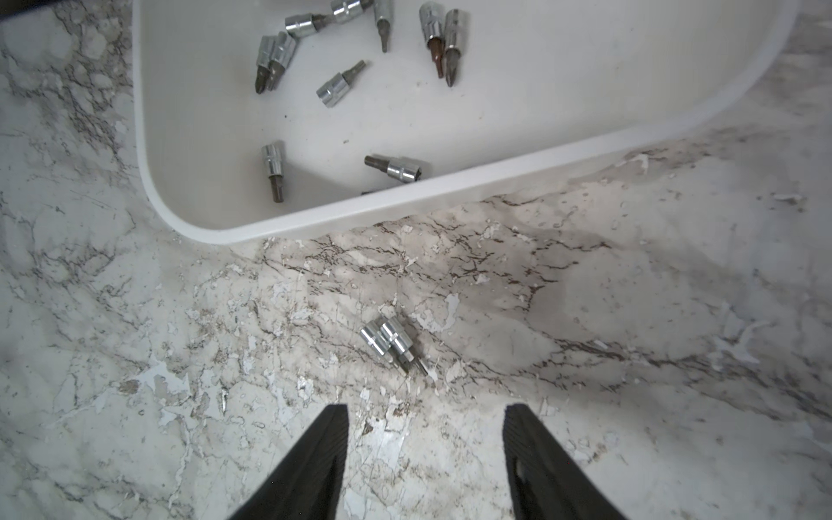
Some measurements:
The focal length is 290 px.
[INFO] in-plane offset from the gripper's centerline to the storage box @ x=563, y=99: right: 74 millimetres, up: 89 millimetres
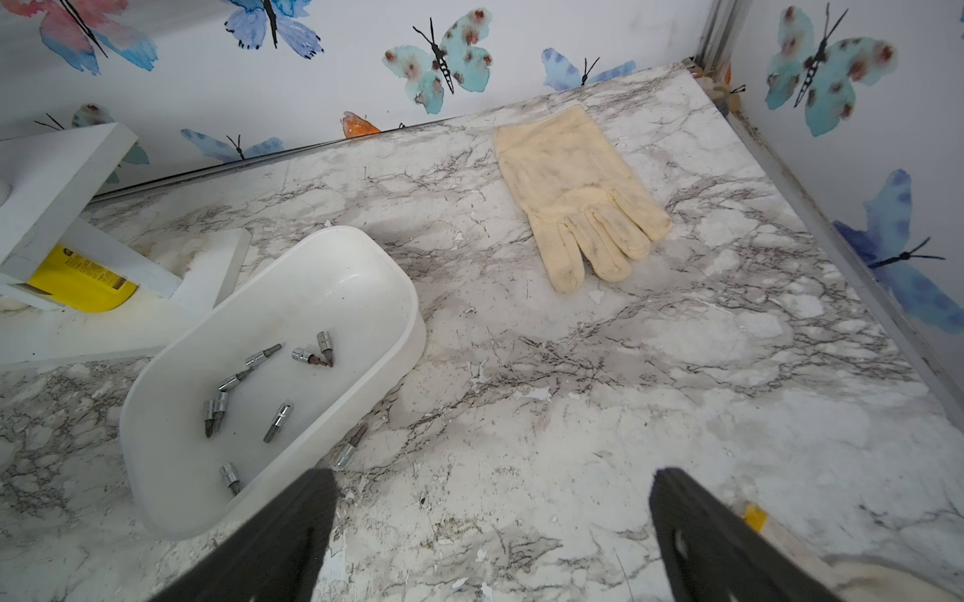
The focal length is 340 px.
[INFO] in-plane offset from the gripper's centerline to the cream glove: right: 101 millimetres, up: 14 millimetres
